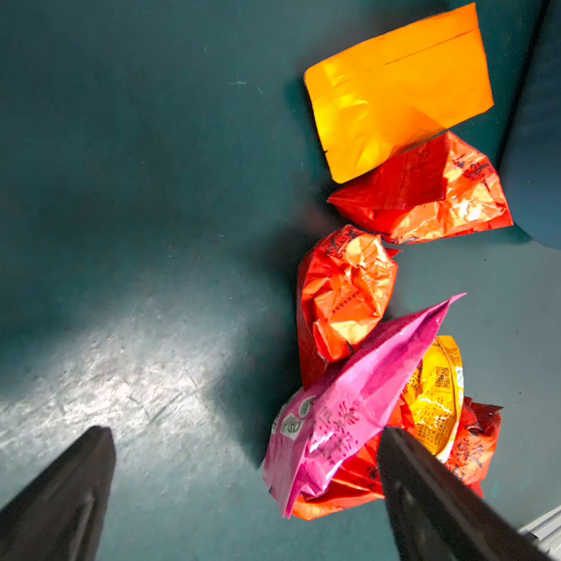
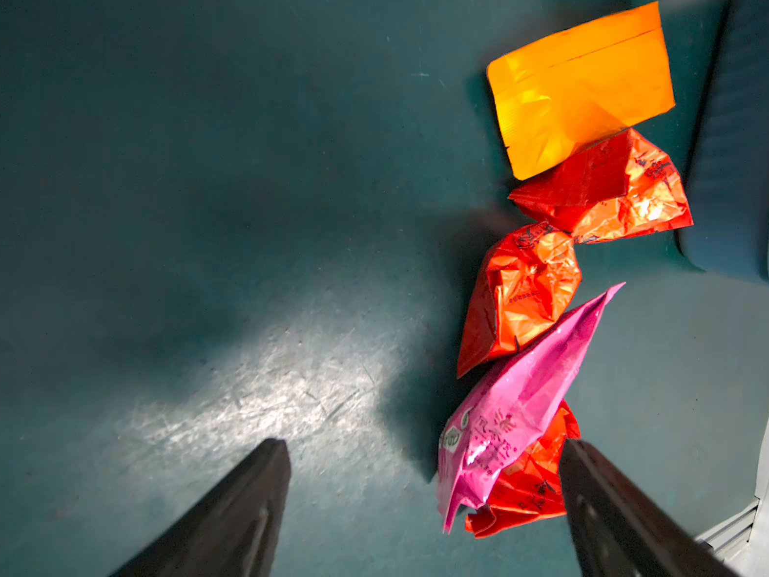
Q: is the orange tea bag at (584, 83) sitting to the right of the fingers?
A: yes
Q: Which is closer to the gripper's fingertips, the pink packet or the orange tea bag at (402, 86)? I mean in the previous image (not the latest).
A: pink packet
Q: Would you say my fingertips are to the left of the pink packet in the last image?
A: yes
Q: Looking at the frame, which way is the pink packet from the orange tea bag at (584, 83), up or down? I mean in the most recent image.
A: down
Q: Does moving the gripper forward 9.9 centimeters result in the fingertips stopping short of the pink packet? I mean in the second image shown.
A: no
